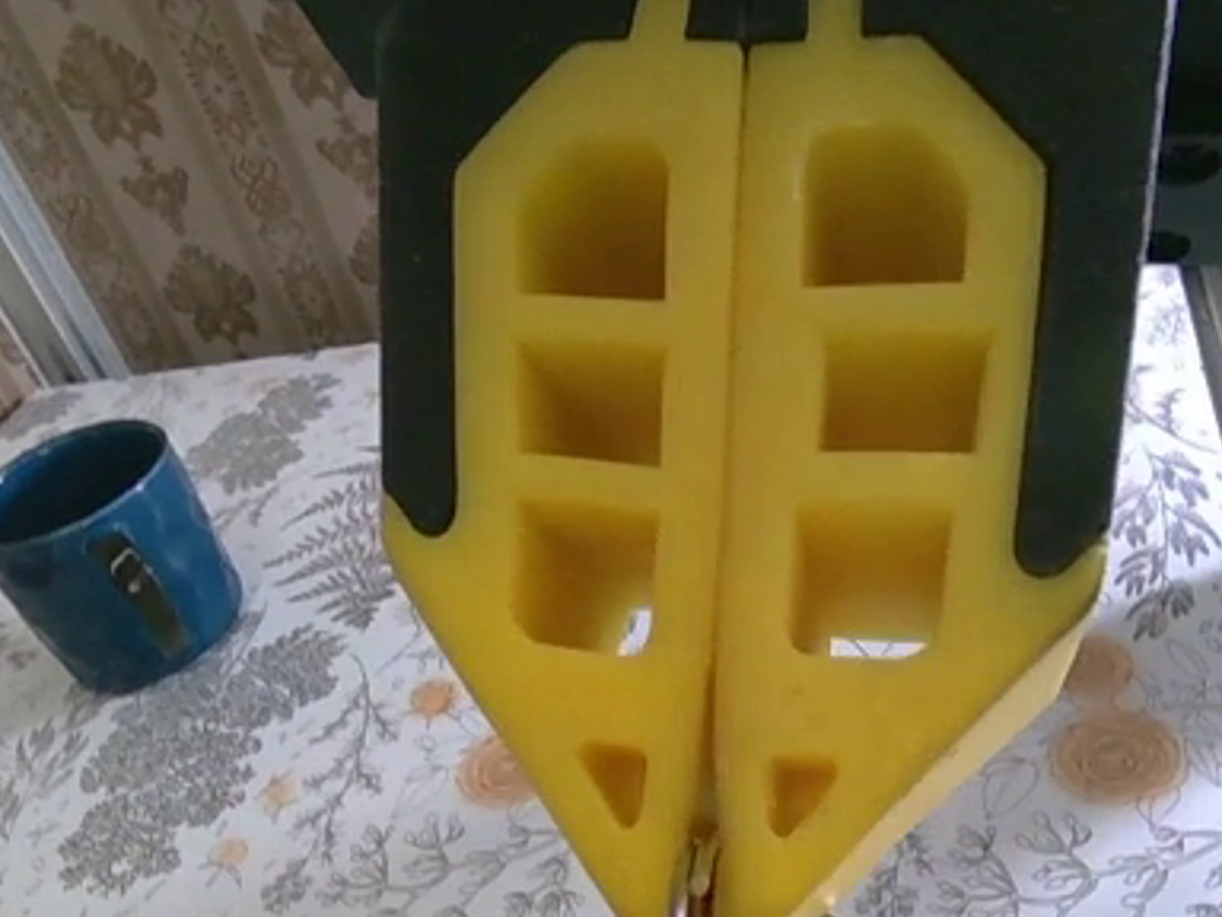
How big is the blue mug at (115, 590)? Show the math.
Real size ~ 11.6 cm
Edge pixels: (42, 444), (159, 677)
Size in pixels = sqrt((159 - 42)**2 + (677 - 444)**2) = 261 px
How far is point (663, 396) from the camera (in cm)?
8.5
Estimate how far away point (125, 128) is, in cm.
74.9
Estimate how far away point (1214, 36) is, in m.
0.106
